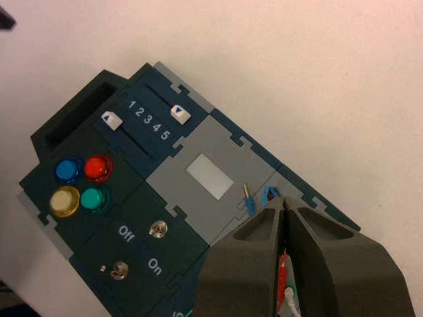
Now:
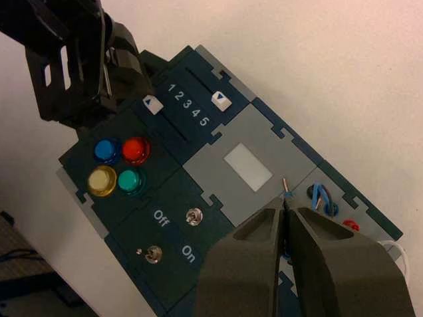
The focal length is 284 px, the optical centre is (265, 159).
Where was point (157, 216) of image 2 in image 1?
[122, 232]
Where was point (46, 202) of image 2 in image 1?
[10, 229]
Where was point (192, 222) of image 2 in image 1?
[157, 235]
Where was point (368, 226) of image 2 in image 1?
hidden
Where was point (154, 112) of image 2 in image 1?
[114, 128]
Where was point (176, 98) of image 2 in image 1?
[137, 114]
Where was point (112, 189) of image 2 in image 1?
[75, 209]
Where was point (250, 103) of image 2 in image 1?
[209, 114]
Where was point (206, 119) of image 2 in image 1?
[167, 133]
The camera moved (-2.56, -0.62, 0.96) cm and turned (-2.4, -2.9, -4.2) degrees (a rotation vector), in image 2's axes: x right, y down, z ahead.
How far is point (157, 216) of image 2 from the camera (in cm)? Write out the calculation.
In image 1: (122, 232)
Lens distortion: small
Without the rotation = (122, 232) rotated by (2.4, 2.9, 4.2) degrees = (136, 208)
Parallax in x = 136 - 157 = -21 px
Pixels from centre = 136 - 265 = -129 px
Depth = (focal length · move right - pixels from centre · move ahead) / parallax = (284 · (-2.56) - (-129) · 0.96) / (-21) = (-727.04 - (-123.84)) / (-21) = -603.2 / (-21) = 28.7 cm
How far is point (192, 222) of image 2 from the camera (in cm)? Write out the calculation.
In image 1: (157, 235)
Lens distortion: small
Without the rotation = (157, 235) rotated by (2.4, 2.9, 4.2) degrees = (169, 214)
Parallax in x = 169 - 192 = -23 px
Pixels from centre = 169 - 265 = -96 px
Depth = (focal length · move right - pixels from centre · move ahead) / parallax = (284 · (-2.56) - (-96) · 0.96) / (-23) = (-727.04 - (-92.16)) / (-23) = -634.88 / (-23) = 27.6 cm
